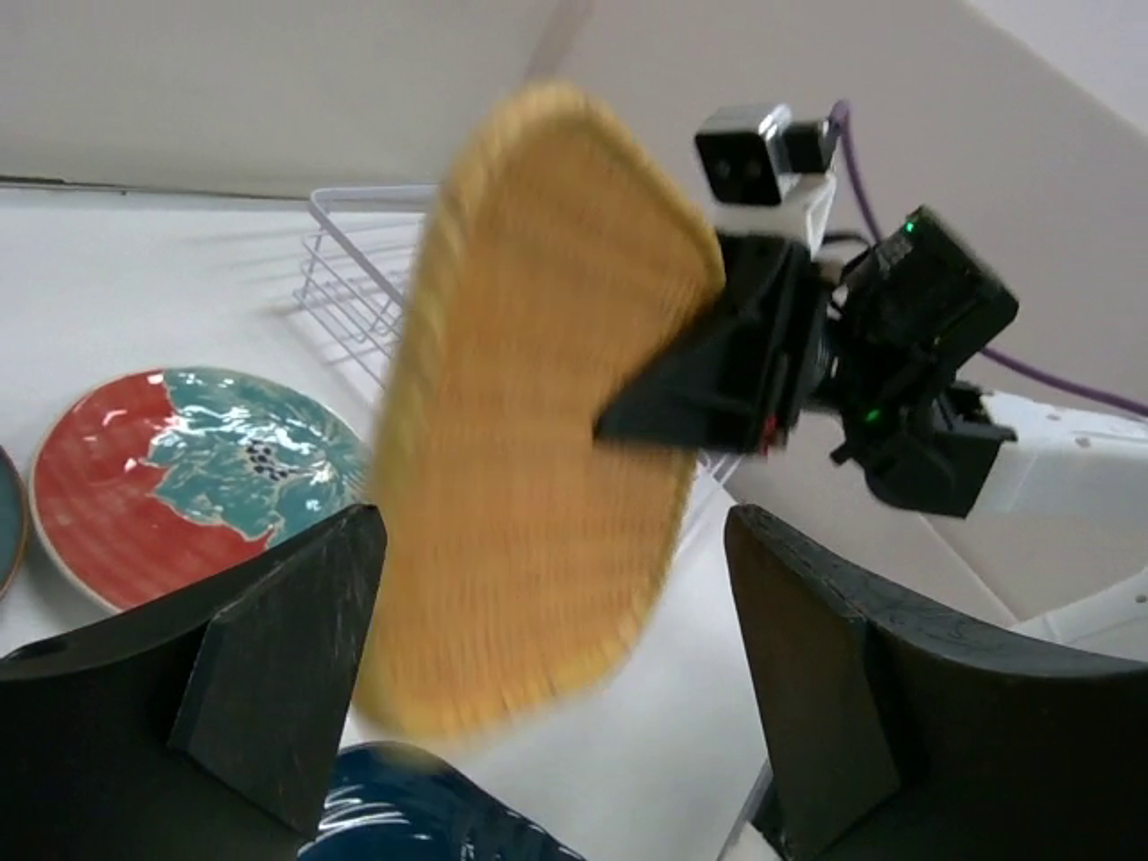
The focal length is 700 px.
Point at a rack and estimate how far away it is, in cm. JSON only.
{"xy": [361, 223], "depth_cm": 79.1}
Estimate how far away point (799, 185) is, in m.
0.336
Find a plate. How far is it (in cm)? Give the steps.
Position in the image: (182, 470)
Endpoints: (39, 534), (319, 405)
Size in the image = sqrt((319 - 39)^2 + (534 - 405)^2) = 308 px
Physical size: about 20.1 cm
Distance from the camera = focal length * physical size / size in the image = 700 * 20.1 / 308 = 45.7 cm
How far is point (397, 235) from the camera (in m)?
0.818
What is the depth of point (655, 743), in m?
0.546
